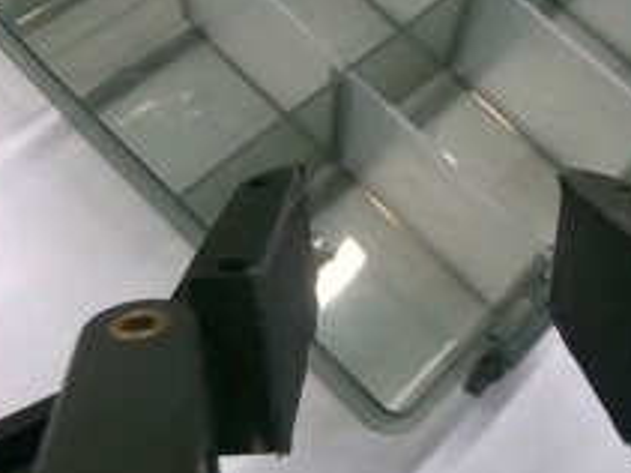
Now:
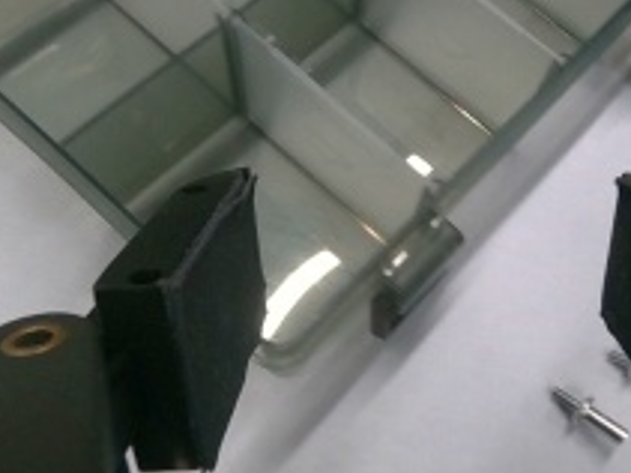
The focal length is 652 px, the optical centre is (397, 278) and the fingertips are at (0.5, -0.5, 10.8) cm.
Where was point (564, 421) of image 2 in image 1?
out of view
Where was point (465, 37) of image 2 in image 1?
[567, 94]
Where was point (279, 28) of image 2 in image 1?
[380, 75]
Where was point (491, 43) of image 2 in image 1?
[596, 103]
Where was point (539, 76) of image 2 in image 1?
out of view
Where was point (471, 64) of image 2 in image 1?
[569, 120]
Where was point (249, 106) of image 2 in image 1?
[346, 153]
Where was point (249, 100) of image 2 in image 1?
[348, 147]
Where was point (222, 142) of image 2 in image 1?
[317, 186]
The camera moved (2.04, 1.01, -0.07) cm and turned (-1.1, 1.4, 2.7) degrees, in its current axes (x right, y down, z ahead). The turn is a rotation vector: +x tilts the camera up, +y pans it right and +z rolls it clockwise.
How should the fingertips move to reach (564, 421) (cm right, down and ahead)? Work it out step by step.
Same point in image 1: out of view, so can't triangulate
Estimated depth: about 17.0 cm
Right of the camera = (x - centre x) * depth / focal length = (564 - 397) * 17.0 / 652 = 4.4 cm
Down from the camera = (y - centre y) * depth / focal length = (421 - 278) * 17.0 / 652 = 3.7 cm
Offset = (right, down, depth) - fingertips = (4.4, 3.7, 17.0) - (0.5, -0.5, 10.8) = (3.9, 4.2, 6.2) cm
Between the fingers? no
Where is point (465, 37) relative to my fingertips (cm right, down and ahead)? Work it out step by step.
Same point in image 1: (567, 94)
Lens distortion: small
Corrected for the turn = (567, 94) rotated by (1.1, -1.4, -2.7) degrees = (542, 74)
Parallax in x = 542 - 465 = 77 px
Pixels from centre = 542 - 397 = 145 px
Depth = (focal length * move right - pixels from centre * move ahead) / parallax = (652 * 2.04 - 145 * (-0.07)) / 77 = (1330.08 - (-10.15)) / 77 = 1340.23 / 77 = 17.4 cm
Right of the camera = (x - centre x) * depth / focal length = (465 - 397) * 17.4 / 652 = 1.8 cm
Down from the camera = (y - centre y) * depth / focal length = (37 - 278) * 17.4 / 652 = -6.4 cm
Offset = (right, down, depth) - fingertips = (1.8, -6.4, 17.4) - (0.5, -0.5, 10.8) = (1.3, -5.9, 6.6) cm
Between the fingers? no
